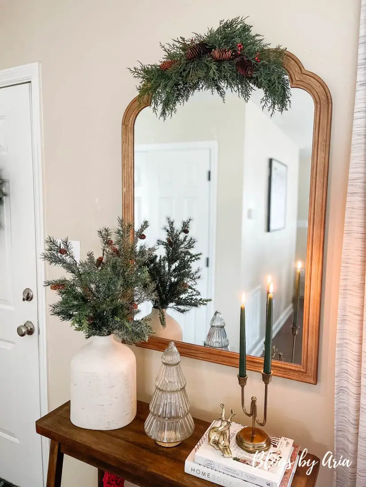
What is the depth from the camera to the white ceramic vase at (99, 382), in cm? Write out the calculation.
Opposite edges: (102, 336), (102, 431)
True span parallel to the image plane ≈ 31.0 cm
Span in pixels = 431 - 336 = 95 px
Focal length ≈ 370 px
Depth = focal length · true span / span in pixels = 370 · 31.0 / 95 = 120.7 cm
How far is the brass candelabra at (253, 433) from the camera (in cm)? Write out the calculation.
Opposite edges: (262, 373), (262, 450)
True span parallel to the image plane ≈ 21.7 cm
Span in pixels = 450 - 373 = 77 px
Depth = focal length · true span / span in pixels = 370 · 21.7 / 77 = 104.3 cm
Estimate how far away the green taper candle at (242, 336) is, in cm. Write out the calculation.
Opposite edges: (242, 295), (242, 378)
True span parallel to the image plane ≈ 22.8 cm
Span in pixels = 378 - 295 = 83 px
Depth = focal length · true span / span in pixels = 370 · 22.8 / 83 = 101.6 cm
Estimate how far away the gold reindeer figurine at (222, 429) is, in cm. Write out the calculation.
Opposite edges: (223, 403), (219, 451)
True span parallel to the image plane ≈ 13.2 cm
Span in pixels = √((223 - 219)² + (451 - 403)²) = 48 px
Depth = focal length · true span / span in pixels = 370 · 13.2 / 48 = 101.8 cm
